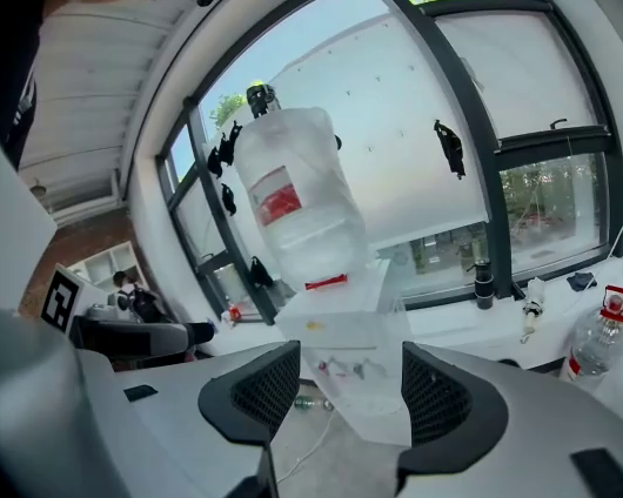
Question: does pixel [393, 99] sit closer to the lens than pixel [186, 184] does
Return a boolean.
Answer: True

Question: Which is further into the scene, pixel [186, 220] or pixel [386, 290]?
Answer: Pixel [186, 220]

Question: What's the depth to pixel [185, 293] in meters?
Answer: 1.81 metres

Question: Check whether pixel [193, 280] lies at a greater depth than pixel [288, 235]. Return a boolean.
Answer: True

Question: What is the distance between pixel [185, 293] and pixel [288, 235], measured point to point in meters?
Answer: 2.02 metres

